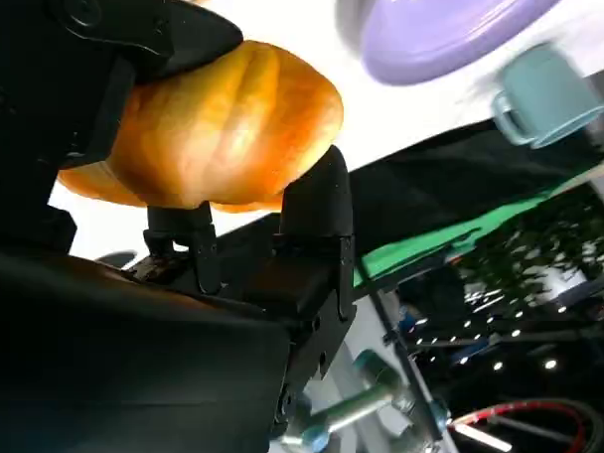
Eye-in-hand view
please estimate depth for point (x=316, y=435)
Roughly 108.1 centimetres.
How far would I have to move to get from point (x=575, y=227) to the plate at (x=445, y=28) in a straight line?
Roughly 416.5 centimetres.
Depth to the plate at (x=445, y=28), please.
Roughly 30.8 centimetres from the viewpoint.
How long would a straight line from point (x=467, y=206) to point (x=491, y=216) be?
12.5 centimetres
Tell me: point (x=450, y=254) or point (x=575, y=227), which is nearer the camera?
Going with point (x=450, y=254).
